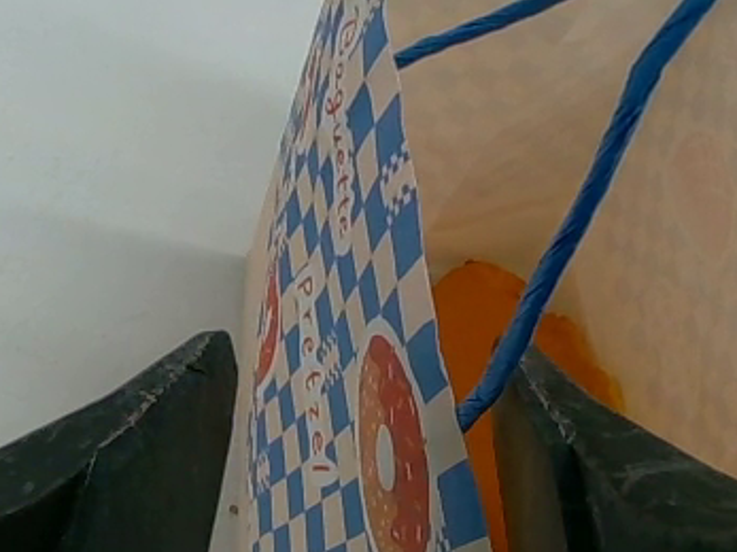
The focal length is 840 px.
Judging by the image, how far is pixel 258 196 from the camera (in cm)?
46.0

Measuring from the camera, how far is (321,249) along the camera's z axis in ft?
0.651

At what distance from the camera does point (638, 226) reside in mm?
326

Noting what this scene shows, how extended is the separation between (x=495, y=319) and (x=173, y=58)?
0.249 m

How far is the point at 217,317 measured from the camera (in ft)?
1.382

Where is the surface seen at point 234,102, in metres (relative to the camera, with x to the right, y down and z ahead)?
(-0.078, -0.102, 0.489)

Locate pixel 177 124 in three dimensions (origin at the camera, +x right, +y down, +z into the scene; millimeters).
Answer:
(-108, -86, 472)

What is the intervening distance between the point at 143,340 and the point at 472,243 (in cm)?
16.7

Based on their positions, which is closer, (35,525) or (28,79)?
(35,525)

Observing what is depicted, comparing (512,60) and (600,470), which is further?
(512,60)

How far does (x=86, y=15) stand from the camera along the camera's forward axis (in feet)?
1.626

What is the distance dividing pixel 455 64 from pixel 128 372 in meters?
0.216

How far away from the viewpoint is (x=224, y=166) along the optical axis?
466mm

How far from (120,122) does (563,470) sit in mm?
423

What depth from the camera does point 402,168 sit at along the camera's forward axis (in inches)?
5.78

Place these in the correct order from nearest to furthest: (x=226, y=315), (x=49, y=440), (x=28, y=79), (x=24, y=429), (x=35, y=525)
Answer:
(x=35, y=525) → (x=49, y=440) → (x=24, y=429) → (x=226, y=315) → (x=28, y=79)

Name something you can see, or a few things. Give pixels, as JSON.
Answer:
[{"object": "cord handles", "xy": [642, 79]}]

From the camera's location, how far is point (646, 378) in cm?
32.3
